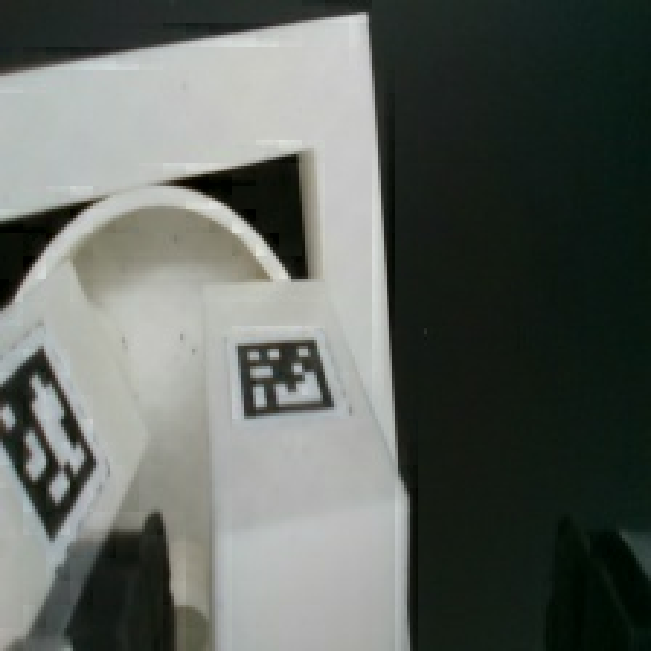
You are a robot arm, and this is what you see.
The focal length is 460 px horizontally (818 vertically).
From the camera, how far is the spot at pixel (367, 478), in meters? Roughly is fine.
About 0.09 meters.
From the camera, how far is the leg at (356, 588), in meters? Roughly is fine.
About 0.08 meters.
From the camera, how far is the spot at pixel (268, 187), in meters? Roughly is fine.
About 0.16 meters.
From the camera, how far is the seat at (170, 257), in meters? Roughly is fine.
About 0.15 meters.
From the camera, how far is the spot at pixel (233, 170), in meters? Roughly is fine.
About 0.16 meters.
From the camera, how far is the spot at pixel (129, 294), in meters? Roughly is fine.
About 0.15 meters.
